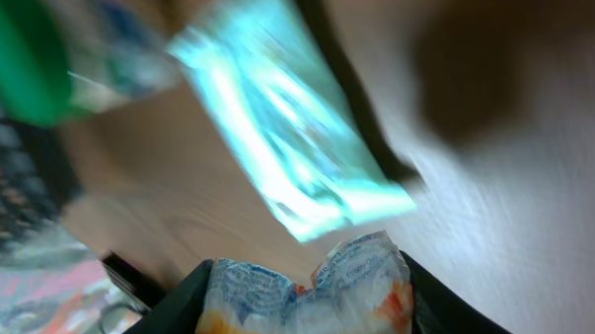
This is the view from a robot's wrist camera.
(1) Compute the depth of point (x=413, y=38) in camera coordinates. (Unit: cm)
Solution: 12.0 centimetres
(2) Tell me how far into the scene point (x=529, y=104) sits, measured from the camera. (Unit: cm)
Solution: 10.9 centimetres
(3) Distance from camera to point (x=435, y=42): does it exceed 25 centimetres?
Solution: nope
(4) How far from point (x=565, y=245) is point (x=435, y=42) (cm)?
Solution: 9.4 centimetres
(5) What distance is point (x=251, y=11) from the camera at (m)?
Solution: 0.130 metres
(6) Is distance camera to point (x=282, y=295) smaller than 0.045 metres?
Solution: nope
